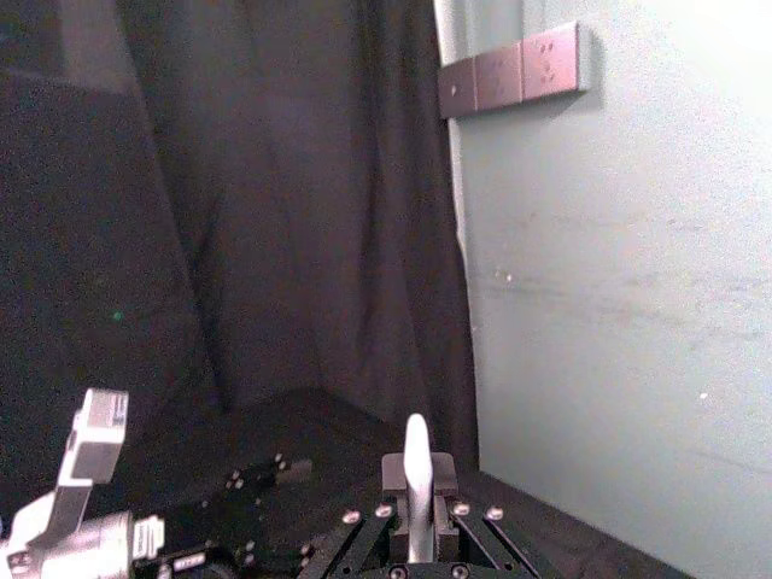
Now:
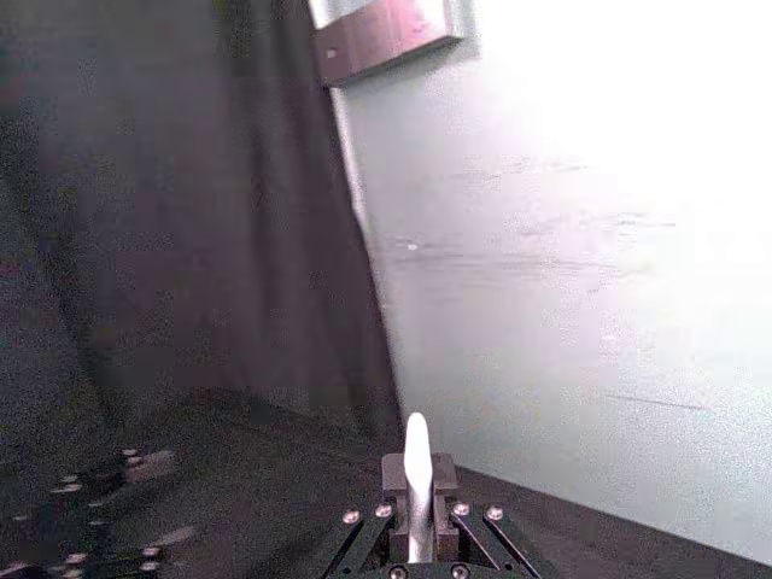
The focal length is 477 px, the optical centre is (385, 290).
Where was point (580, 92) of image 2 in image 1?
[707, 157]
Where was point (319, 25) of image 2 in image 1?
[444, 63]
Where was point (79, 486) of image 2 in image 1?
[242, 482]
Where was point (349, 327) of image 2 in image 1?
[437, 344]
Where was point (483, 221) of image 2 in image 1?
[585, 264]
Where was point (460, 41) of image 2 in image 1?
[585, 93]
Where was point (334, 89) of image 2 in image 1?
[451, 122]
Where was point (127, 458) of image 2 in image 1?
[277, 464]
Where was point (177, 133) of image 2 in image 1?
[308, 154]
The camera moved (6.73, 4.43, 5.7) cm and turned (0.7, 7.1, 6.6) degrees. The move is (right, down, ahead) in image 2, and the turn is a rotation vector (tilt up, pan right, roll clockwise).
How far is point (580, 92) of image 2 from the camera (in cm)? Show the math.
In image 1: (707, 157)
Lens distortion: small
With the camera's turn undone = (707, 157) rotated by (-0.7, -7.1, -6.6) degrees = (611, 142)
Shift in y = 142 - 92 = 50 px
Pixels from centre = 142 - 290 = -148 px
Depth = (focal length * move down - pixels from centre * move ahead) / shift = (477 * 4.43 - (-148) * 5.7) / 50 = (2113.11 - (-843.6)) / 50 = 2956.71 / 50 = 59.1 cm
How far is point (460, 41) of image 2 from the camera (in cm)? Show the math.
In image 1: (585, 93)
Lens distortion: small
With the camera's turn undone = (585, 93) rotated by (-0.7, -7.1, -6.6) degrees = (496, 90)
Shift in y = 90 - 41 = 49 px
Pixels from centre = 90 - 290 = -200 px
Depth = (focal length * move down - pixels from centre * move ahead) / shift = (477 * 4.43 - (-200) * 5.7) / 49 = (2113.11 - (-1140)) / 49 = 3253.11 / 49 = 66.4 cm
